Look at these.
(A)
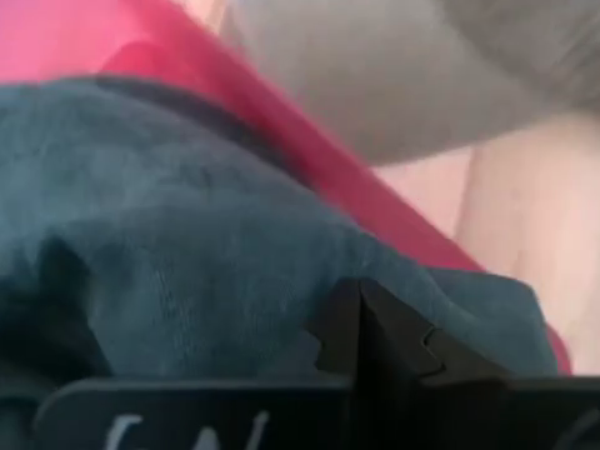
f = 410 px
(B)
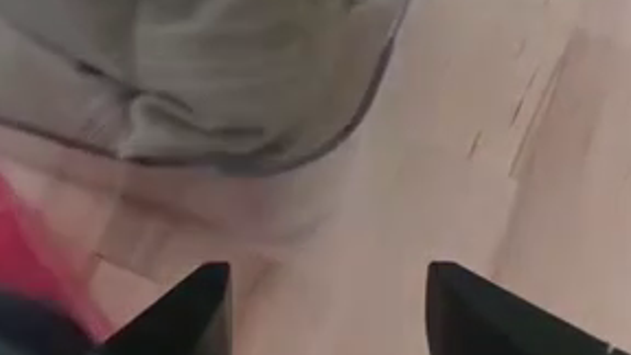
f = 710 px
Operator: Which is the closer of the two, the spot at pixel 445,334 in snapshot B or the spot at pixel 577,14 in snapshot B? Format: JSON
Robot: {"estimate": "spot at pixel 445,334 in snapshot B"}
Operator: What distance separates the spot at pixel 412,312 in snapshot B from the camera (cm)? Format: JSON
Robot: {"estimate_cm": 27.2}
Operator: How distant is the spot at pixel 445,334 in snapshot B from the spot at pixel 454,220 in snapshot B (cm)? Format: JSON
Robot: {"estimate_cm": 19.0}
